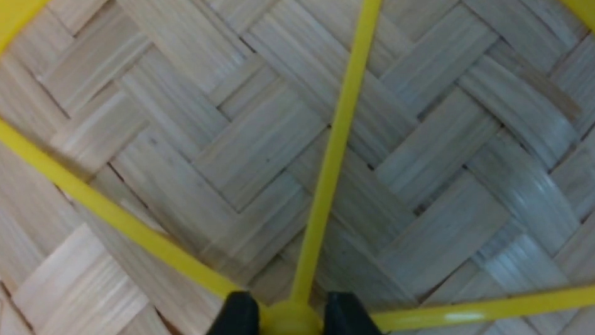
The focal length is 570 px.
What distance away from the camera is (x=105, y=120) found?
0.14 m

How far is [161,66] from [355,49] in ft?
0.16

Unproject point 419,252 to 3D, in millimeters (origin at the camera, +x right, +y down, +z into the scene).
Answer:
(29, 20, 135)

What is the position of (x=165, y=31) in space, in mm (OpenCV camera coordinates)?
(-33, -34, 143)

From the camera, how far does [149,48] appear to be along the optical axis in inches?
5.61

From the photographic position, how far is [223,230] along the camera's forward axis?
0.445 feet

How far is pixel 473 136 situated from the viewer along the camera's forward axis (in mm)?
141

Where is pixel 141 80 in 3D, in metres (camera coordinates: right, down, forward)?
(-0.039, -0.022, 0.141)

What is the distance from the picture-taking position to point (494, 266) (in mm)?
137

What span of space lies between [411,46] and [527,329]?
0.07 m

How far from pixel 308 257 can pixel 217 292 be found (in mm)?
23

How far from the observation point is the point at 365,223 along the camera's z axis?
5.37 inches

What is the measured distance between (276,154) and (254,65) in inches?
0.90

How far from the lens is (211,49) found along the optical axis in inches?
5.60

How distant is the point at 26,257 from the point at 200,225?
0.04 metres

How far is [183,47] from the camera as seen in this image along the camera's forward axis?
14.2 cm

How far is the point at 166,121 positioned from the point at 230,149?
0.058 ft

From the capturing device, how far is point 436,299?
134 mm
